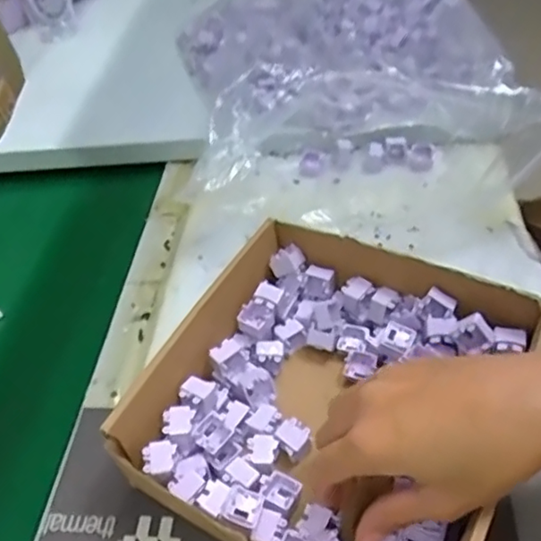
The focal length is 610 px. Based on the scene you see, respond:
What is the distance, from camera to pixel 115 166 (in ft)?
2.14

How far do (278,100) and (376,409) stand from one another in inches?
15.82

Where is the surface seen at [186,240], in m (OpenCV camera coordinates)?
(-0.071, -0.026, 0.521)

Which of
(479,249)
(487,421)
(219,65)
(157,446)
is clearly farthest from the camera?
(219,65)

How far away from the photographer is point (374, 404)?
0.947 ft

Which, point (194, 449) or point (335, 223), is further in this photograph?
point (335, 223)

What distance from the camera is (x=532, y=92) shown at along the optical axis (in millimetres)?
448

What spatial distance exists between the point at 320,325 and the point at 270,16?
399 millimetres

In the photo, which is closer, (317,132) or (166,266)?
(166,266)

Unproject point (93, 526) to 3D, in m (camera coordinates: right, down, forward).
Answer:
(-0.107, 0.155, 0.372)

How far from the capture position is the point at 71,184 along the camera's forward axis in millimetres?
645

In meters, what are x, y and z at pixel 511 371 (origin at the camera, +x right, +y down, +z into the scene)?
(0.111, 0.047, 0.279)

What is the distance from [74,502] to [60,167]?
1.226 feet

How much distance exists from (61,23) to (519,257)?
674 mm

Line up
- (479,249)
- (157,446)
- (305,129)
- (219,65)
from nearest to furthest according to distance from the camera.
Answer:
(157,446) → (479,249) → (305,129) → (219,65)

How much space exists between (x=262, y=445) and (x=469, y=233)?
0.26m

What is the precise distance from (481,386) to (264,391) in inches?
6.57

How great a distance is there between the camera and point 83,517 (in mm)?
374

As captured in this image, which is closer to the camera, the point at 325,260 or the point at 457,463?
the point at 457,463

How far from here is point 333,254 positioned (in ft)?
1.44

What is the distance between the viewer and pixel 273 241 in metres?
0.45

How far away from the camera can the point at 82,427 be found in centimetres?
42.1

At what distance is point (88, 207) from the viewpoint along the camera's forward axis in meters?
0.64
